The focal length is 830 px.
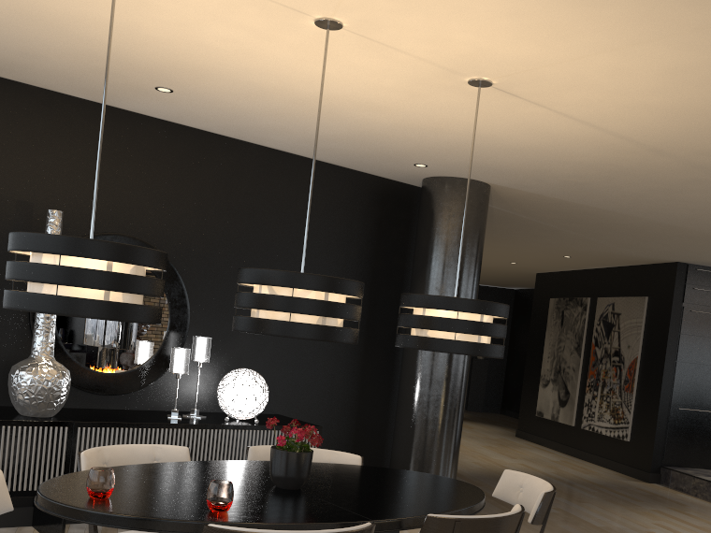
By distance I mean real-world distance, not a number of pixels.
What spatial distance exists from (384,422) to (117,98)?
3304 mm

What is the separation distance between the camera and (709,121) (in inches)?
170

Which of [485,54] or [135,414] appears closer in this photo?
[485,54]

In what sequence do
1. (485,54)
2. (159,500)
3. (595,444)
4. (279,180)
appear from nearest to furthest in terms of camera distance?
(159,500), (485,54), (279,180), (595,444)

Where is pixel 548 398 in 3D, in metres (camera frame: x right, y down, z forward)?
(2.98, 2.03, 12.54)

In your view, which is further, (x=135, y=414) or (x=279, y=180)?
(x=279, y=180)

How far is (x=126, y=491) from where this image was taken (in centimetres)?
308

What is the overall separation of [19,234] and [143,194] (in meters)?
2.89

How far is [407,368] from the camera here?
653cm

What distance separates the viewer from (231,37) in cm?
395

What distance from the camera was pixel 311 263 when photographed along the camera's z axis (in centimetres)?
645

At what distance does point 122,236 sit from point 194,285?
616 mm

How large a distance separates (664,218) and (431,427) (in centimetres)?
282

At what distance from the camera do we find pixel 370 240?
679 centimetres

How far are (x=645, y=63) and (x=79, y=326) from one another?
3693mm

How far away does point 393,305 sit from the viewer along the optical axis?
6942 millimetres

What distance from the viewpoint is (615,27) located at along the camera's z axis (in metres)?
3.29

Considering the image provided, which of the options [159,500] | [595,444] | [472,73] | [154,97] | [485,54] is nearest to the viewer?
[159,500]

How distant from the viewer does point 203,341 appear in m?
5.59

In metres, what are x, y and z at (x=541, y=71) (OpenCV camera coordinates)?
(0.84, -0.88, 3.88)

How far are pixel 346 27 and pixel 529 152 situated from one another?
7.13 ft

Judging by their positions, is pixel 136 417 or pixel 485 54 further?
pixel 136 417

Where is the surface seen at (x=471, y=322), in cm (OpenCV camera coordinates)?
(53, 26, 379)
